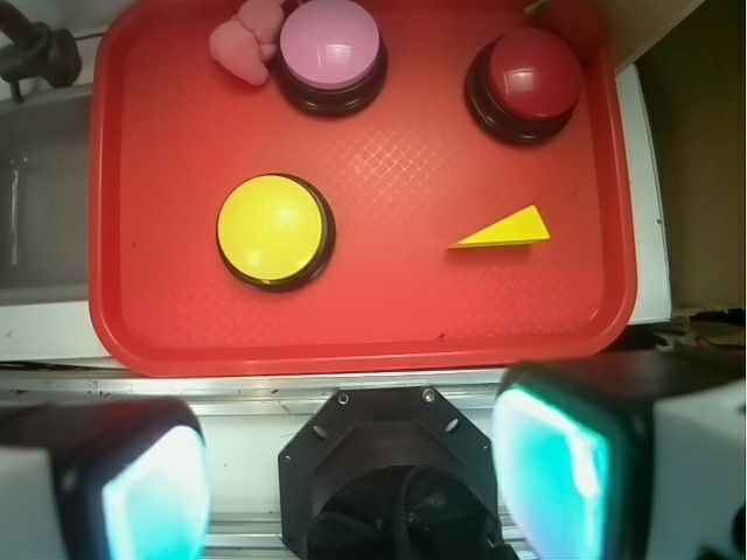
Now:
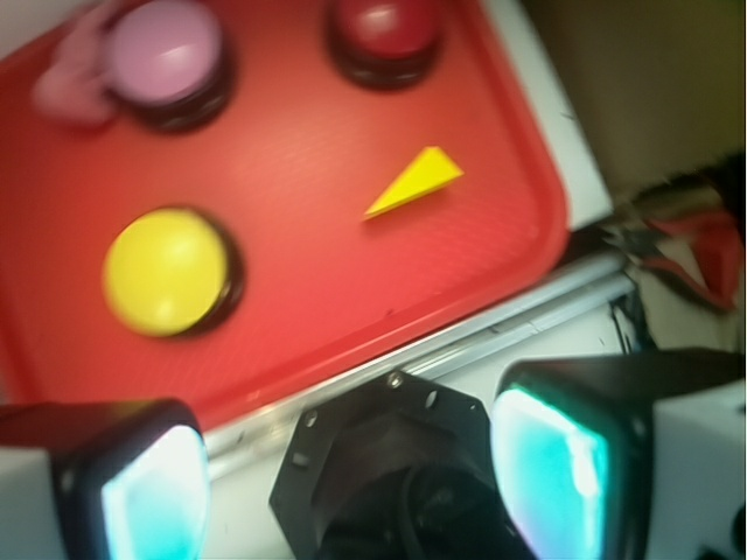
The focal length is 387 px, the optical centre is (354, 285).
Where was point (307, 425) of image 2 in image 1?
[338, 403]
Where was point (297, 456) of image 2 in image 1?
[316, 428]
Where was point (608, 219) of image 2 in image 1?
[663, 327]
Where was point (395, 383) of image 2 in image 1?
[427, 397]
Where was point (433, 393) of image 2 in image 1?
[455, 420]
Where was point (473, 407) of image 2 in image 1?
[485, 447]
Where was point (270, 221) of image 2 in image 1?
[367, 218]
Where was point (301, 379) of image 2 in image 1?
[345, 364]
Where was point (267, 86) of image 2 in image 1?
[406, 104]
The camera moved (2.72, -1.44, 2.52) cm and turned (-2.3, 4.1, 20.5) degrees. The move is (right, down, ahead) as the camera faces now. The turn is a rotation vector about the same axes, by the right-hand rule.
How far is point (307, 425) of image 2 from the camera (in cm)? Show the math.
Same point in image 1: (338, 403)
Lens distortion: small
Corrected for the turn = (338, 403) rotated by (2.3, -4.1, -20.5) degrees = (350, 390)
Shift in x = 350 - 307 = 43 px
Pixels from centre = 350 - 354 = -4 px
Depth = (focal length * move right - pixels from centre * move ahead) / shift = (387 * 2.72 - (-4) * 2.52) / 43 = (1052.64 - (-10.08)) / 43 = 1062.72 / 43 = 24.7 cm
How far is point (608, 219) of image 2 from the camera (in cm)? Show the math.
Same point in image 1: (663, 327)
Lens distortion: too large to triangulate
Depth by eye ~ 29.4 cm
